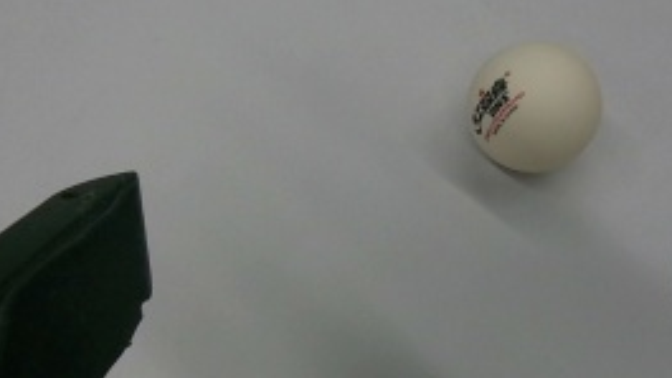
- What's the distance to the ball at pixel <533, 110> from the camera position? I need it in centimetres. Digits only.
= 15.2
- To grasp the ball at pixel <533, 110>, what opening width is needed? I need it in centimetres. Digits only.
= 3.7
